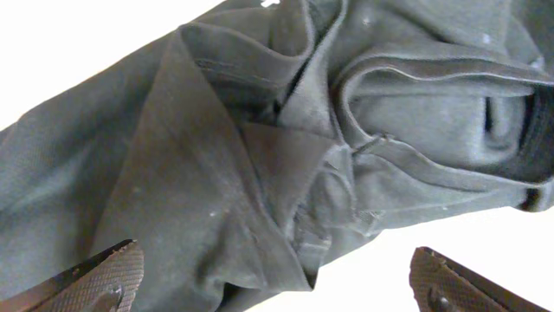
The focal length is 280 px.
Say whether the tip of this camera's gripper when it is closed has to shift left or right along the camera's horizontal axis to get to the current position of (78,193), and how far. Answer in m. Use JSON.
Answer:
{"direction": "left", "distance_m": 0.116}

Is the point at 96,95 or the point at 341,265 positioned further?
the point at 341,265

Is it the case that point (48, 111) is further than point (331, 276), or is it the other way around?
point (331, 276)

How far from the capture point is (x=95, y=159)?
0.528 feet

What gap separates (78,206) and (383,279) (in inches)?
8.94

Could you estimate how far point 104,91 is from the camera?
5.90 inches

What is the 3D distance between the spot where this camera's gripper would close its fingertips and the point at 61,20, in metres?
0.159

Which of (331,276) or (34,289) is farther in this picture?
(331,276)

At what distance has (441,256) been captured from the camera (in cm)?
8.1

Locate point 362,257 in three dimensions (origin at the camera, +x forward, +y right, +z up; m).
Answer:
(0.221, 0.067, -0.080)

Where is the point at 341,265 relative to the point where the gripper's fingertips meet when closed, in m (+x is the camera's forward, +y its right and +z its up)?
(0.124, 0.051, -0.051)

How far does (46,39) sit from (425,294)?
20.3cm

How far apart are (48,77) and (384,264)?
258mm

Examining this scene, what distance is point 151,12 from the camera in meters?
0.150

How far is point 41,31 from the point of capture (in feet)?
0.468

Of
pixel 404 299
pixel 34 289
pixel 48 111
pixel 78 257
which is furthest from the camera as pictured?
pixel 404 299

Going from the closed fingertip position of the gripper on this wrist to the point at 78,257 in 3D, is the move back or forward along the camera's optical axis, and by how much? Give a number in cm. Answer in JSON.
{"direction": "forward", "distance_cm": 7.0}

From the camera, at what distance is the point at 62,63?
148 mm

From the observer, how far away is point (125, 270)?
86 millimetres

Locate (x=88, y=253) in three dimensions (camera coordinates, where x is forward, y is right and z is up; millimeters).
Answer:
(164, -111, -57)

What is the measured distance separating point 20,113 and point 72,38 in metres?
0.049

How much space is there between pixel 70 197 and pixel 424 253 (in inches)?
7.20

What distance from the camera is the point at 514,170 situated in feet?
0.571

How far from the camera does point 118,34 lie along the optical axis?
0.150 m

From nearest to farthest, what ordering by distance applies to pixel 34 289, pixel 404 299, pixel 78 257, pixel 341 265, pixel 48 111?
pixel 34 289, pixel 48 111, pixel 78 257, pixel 341 265, pixel 404 299

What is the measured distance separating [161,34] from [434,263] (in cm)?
16.5

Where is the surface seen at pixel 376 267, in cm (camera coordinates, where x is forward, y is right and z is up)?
(22.7, 8.0, -9.0)
